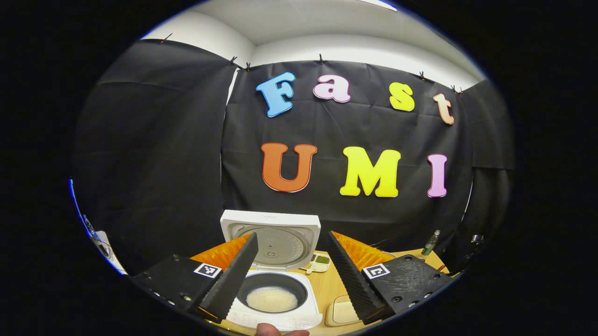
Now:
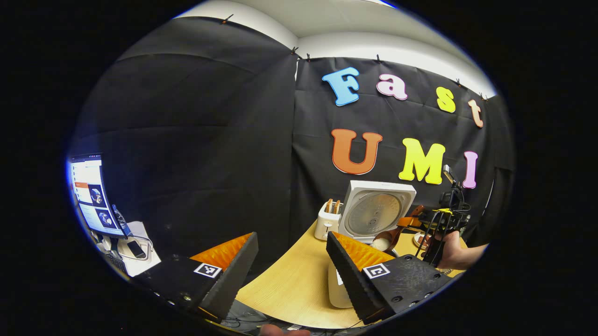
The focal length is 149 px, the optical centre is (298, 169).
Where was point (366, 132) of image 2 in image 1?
[298, 144]
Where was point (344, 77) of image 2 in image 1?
[278, 84]
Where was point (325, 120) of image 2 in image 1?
[256, 134]
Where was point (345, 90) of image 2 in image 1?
[278, 98]
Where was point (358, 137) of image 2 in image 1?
[289, 151]
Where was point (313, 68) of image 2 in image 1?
[250, 78]
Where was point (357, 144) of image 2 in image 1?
[289, 159]
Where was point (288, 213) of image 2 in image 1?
hidden
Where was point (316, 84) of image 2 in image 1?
[251, 95]
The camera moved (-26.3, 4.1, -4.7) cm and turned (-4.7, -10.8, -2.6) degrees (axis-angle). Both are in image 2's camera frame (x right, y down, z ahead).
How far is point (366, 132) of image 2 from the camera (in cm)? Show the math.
Same point in image 1: (298, 144)
Lens distortion: too large to triangulate
Depth by eye ~ 83.7 cm
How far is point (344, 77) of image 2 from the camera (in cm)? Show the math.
Same point in image 1: (278, 84)
Lens distortion: too large to triangulate
Depth by eye ~ 81.9 cm
